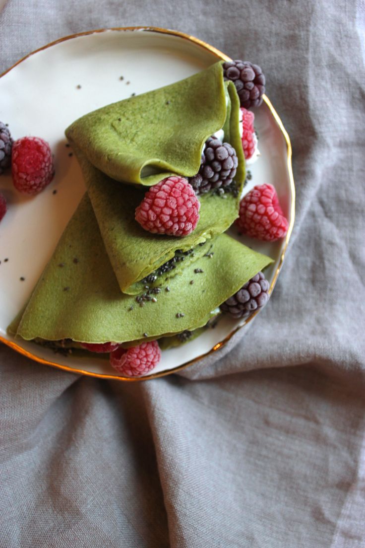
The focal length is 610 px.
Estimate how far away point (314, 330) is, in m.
0.26
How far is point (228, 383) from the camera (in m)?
0.27
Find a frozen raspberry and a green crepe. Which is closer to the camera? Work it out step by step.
Frozen raspberry: at (169, 207), depth ≈ 20.3 cm
Green crepe: at (101, 295), depth ≈ 22.5 cm
Comparison: 20.3 < 22.5
Answer: frozen raspberry
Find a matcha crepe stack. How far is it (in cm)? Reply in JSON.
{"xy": [132, 255], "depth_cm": 21.1}
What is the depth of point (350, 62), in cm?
25.3
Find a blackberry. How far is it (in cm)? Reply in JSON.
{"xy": [215, 167], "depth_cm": 21.7}
